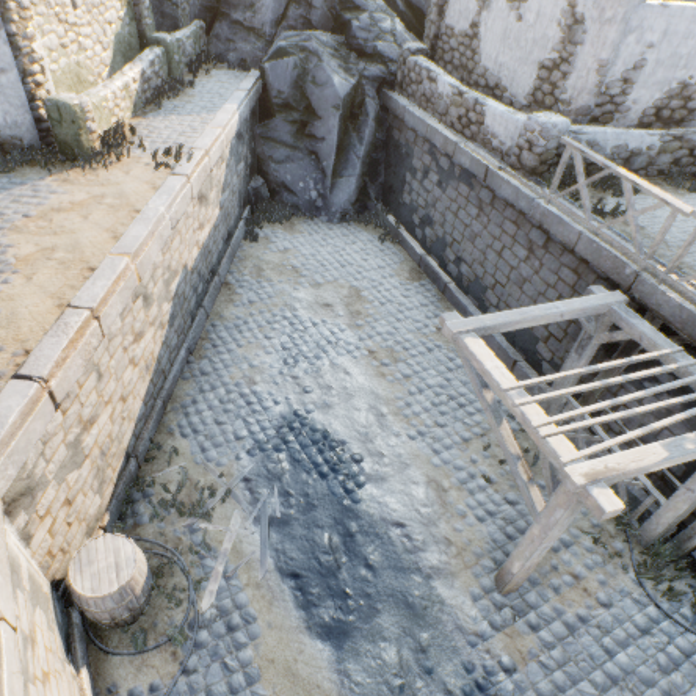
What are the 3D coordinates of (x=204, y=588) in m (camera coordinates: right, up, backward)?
(-2.22, -3.71, -7.28)

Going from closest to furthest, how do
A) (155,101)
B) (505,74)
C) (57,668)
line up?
(57,668) < (505,74) < (155,101)

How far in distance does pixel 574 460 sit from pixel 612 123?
880 centimetres

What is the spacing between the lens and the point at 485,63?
539 inches

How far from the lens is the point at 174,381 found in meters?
10.3

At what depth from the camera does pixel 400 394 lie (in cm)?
1091

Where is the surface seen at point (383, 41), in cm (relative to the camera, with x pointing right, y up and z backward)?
(95, 915, -1600)

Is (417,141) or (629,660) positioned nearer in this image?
(629,660)

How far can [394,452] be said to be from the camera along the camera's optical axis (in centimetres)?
970

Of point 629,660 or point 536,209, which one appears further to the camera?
point 536,209

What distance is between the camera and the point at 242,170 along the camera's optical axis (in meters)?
15.0

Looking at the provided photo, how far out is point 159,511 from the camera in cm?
811

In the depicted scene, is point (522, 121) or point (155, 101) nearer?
point (522, 121)

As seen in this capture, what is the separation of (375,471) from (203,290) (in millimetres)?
6160

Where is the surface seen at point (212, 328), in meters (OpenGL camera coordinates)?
(-3.33, 0.45, -11.97)

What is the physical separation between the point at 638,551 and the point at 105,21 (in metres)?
16.5

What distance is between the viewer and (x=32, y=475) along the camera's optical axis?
5.60m

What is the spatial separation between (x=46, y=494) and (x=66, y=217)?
17.4 ft

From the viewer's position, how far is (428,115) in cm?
1458

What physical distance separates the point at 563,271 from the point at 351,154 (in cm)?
825

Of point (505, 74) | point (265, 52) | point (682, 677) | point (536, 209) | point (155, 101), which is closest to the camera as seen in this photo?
point (682, 677)

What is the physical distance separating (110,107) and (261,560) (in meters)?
10.7

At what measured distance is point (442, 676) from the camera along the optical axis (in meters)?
6.81
